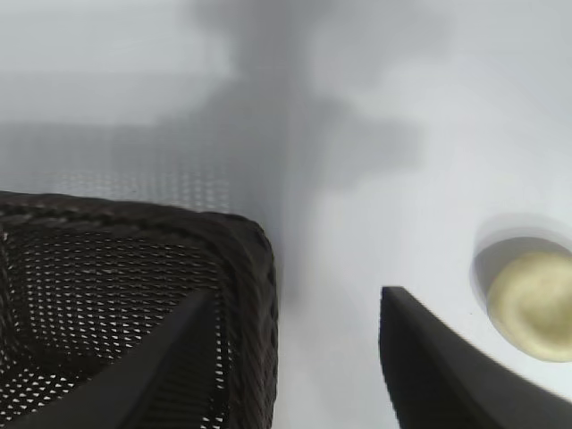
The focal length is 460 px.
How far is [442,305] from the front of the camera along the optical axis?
0.299 metres

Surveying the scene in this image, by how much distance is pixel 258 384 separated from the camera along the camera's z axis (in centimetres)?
23.6

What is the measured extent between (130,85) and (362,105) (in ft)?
0.642

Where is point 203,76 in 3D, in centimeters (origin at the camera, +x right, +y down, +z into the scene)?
(-6.6, -10.0, 35.7)

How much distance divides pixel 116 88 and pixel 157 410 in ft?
1.182

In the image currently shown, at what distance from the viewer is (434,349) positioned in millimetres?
87

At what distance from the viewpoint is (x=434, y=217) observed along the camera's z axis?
29.9 centimetres

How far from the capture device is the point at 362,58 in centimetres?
31.2

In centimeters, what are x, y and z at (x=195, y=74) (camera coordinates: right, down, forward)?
(-7.3, -10.2, 35.9)

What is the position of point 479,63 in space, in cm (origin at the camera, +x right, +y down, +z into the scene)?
(11.8, -8.7, 28.7)

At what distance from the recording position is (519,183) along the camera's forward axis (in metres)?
0.281

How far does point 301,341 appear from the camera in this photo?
336mm

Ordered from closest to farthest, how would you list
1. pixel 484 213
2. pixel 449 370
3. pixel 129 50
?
pixel 449 370
pixel 484 213
pixel 129 50

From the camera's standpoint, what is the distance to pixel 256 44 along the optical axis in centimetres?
34.0

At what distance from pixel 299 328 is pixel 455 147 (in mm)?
167

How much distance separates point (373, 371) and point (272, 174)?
6.15 inches

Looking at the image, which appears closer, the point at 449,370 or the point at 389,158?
the point at 449,370

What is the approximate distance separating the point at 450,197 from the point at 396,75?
88 millimetres

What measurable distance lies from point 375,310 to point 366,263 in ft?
0.108

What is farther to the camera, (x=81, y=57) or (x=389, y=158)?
(x=81, y=57)

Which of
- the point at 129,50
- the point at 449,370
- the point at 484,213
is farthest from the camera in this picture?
the point at 129,50

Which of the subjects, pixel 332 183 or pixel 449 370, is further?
pixel 332 183

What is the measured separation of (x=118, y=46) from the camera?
0.385m
